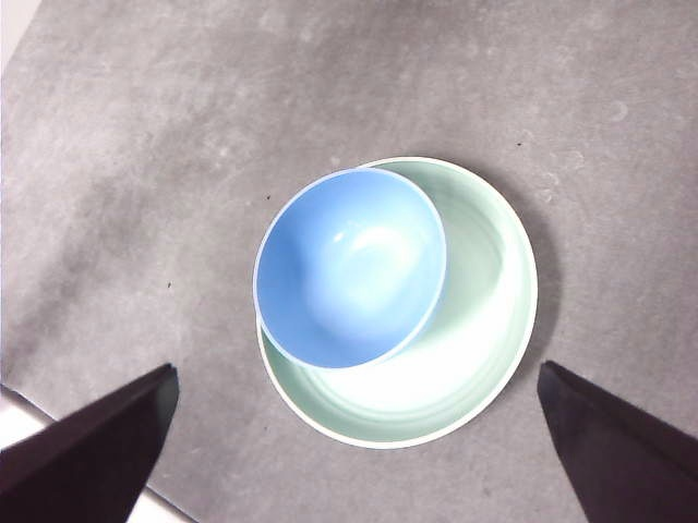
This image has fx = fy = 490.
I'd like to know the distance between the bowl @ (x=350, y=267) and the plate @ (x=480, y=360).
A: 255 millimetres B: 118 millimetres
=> B
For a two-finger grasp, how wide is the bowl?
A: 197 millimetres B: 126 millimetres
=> B
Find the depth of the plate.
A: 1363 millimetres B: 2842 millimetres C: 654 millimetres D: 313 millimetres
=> D
